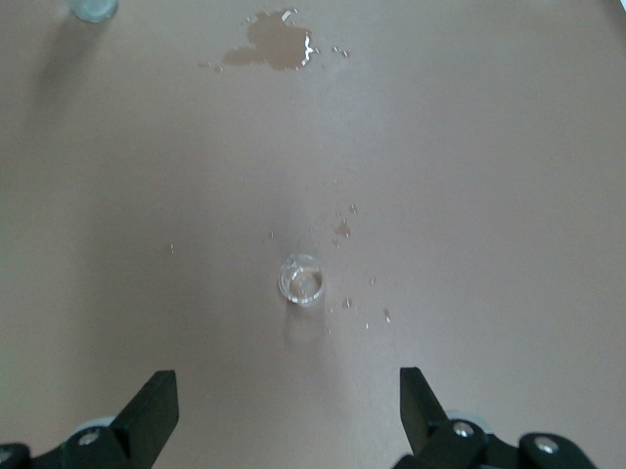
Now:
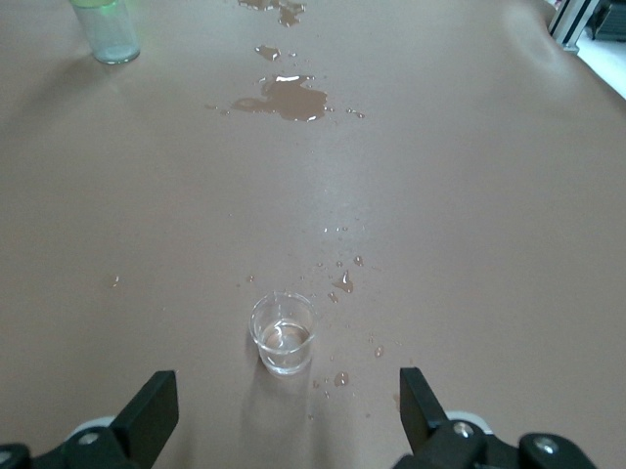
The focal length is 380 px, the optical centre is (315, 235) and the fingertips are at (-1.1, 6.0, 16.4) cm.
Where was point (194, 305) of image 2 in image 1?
[233, 263]
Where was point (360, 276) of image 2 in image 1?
[355, 222]
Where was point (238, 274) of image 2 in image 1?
[261, 232]
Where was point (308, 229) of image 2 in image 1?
[310, 184]
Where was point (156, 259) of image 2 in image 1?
[195, 227]
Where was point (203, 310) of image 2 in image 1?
[241, 266]
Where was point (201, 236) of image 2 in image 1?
[225, 203]
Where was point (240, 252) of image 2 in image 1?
[259, 213]
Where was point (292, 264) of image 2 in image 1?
[302, 218]
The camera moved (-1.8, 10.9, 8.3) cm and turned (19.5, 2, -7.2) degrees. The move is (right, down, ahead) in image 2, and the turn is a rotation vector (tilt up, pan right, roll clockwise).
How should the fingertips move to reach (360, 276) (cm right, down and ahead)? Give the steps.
Same point in image 1: (355, 222)
Lens distortion: small
With the camera's turn undone = (355, 222) rotated by (-19.5, -2, 7.2) degrees = (336, 359)
Disparity in y = 359 - 276 = 83 px
Pixels from centre = 359 - 235 = 124 px
Depth = (focal length × move down - pixels from centre × move ahead) / disparity = (380 × 10.9 - 124 × 8.3) / 83 = (4142 - 1029.2) / 83 = 3112.8 / 83 = 37.5 cm
Right of the camera = (x - centre x) × depth / focal length = (360 - 315) × 37.5 / 380 = 4.4 cm
Down from the camera = (y - centre y) × depth / focal length = (276 - 235) × 37.5 / 380 = 4.0 cm
Offset = (right, down, depth) - fingertips = (4.4, 4.0, 37.5) - (-1.1, 6.0, 16.4) = (5.5, -2.0, 21.1) cm
Is that point where the fingertips would close? no
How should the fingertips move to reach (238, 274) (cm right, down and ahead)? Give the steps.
Same point in image 1: (261, 232)
Lens distortion: small
With the camera's turn undone = (261, 232) rotated by (-19.5, -2, 7.2) degrees = (236, 358)
Disparity in y = 358 - 274 = 84 px
Pixels from centre = 358 - 235 = 123 px
Depth = (focal length × move down - pixels from centre × move ahead) / disparity = (380 × 10.9 - 123 × 8.3) / 84 = (4142 - 1020.9) / 84 = 3121.1 / 84 = 37.2 cm
Right of the camera = (x - centre x) × depth / focal length = (238 - 315) × 37.2 / 380 = -7.5 cm
Down from the camera = (y - centre y) × depth / focal length = (274 - 235) × 37.2 / 380 = 3.8 cm
Offset = (right, down, depth) - fingertips = (-7.5, 3.8, 37.2) - (-1.1, 6.0, 16.4) = (-6.4, -2.2, 20.8) cm
Is that point where the fingertips would close? no
